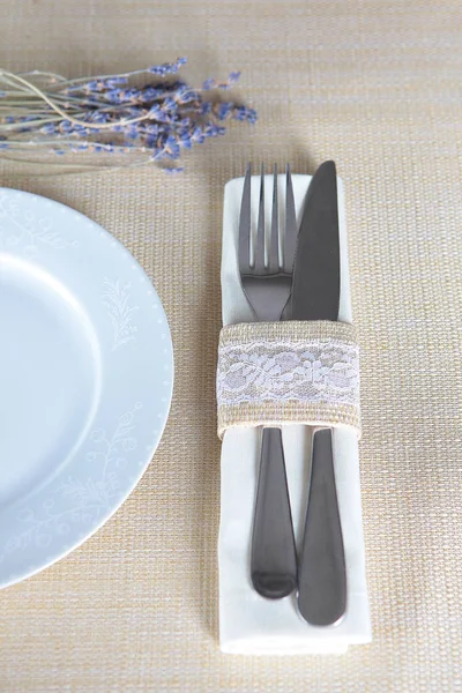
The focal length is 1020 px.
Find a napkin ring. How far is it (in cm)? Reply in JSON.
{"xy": [288, 374], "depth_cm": 46.0}
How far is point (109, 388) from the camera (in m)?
0.473
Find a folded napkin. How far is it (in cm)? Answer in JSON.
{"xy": [239, 487], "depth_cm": 46.1}
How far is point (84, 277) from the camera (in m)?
0.498
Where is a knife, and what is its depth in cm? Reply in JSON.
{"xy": [322, 477], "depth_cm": 45.4}
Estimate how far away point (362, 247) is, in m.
0.532
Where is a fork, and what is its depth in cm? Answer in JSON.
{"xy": [273, 466], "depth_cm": 45.7}
